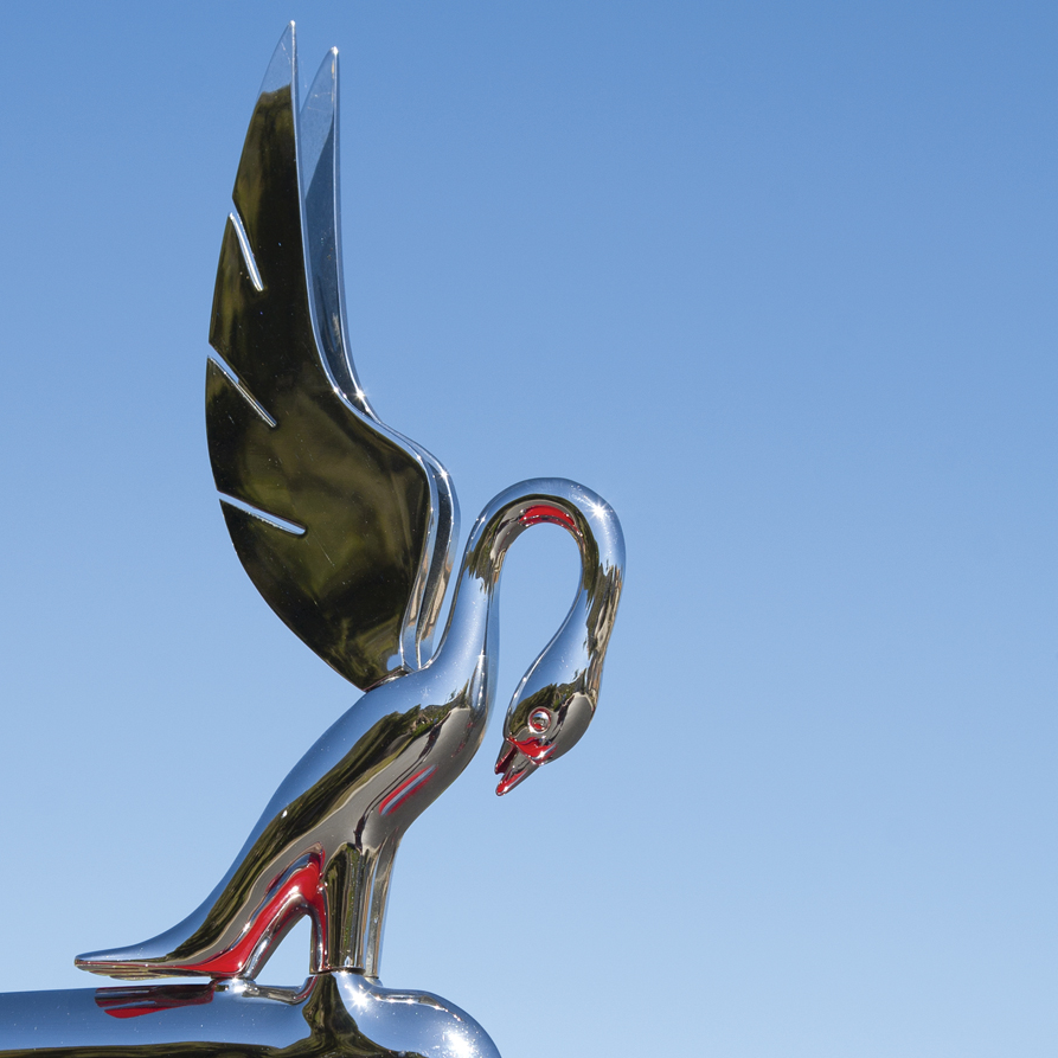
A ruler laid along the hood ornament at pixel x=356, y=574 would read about 19.5 cm.
